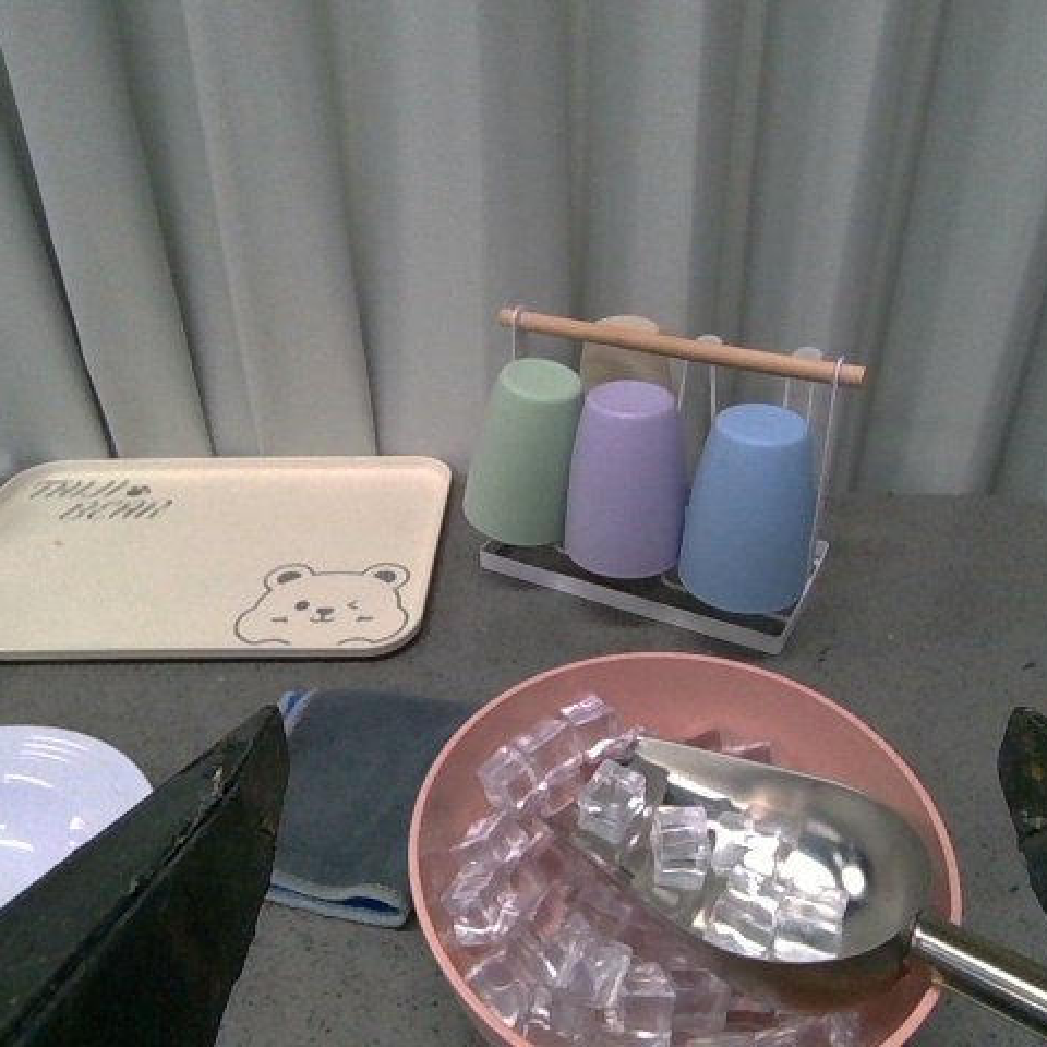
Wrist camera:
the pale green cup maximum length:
123 millimeters
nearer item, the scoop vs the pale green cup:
the scoop
